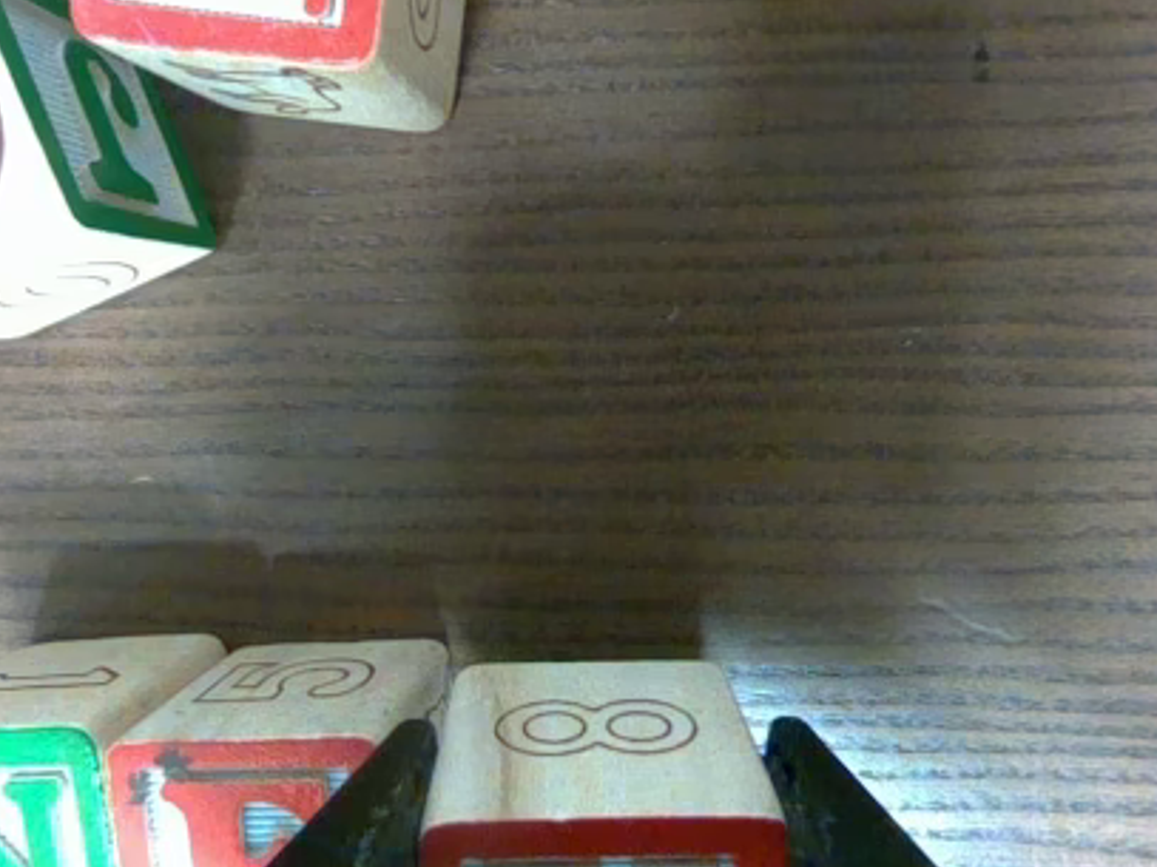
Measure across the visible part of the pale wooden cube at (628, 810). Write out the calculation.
Physical span ≈ 2.9 cm
Edges: (424, 810), (780, 810)
Span in pixels = 780 - 424 = 356 px
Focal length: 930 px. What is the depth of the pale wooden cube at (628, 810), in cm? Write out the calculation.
Distance from the camera = focal length · physical span / span in pixels = 930 · 2.9 / 356 = 7.6 cm
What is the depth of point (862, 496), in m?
0.115
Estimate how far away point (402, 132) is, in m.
0.114
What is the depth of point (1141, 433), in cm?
11.1
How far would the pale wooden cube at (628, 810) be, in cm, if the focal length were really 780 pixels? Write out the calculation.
Distance from the camera = focal length · physical span / span in pixels = 780 · 2.9 / 356 = 6.4 cm
